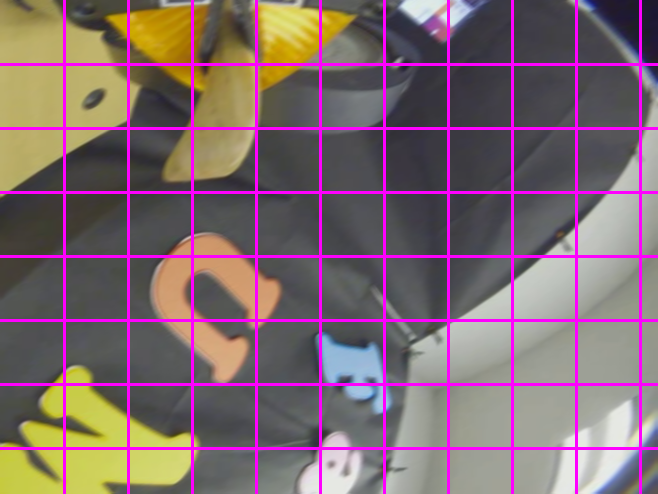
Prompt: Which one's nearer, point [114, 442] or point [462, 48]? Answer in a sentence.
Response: Between point [462, 48] and point [114, 442], the nearer to the camera turns out to be point [114, 442].

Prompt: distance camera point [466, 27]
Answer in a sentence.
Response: The picture puts point [466, 27] at a depth of 90.9 cm.

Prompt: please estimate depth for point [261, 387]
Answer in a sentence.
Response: The z-distance from the camera to point [261, 387] is 71.2 cm.

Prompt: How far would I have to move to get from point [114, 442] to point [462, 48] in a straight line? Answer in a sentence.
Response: The estimated distance from point [462, 48] to point [114, 442] is 166.5 cm.

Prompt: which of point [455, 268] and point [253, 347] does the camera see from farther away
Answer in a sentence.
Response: Measured from the camera, the farther of point [455, 268] and point [253, 347] is point [455, 268].

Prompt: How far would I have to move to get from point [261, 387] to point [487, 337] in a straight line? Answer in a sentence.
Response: A string stretched from point [261, 387] to point [487, 337] would measure 190.9 cm.

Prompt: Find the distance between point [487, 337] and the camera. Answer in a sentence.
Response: Judging by eye, point [487, 337] is 207.1 cm from the camera.

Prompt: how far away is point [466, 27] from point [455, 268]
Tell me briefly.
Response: Straight-line distance, point [455, 268] to point [466, 27]: 103.3 cm.

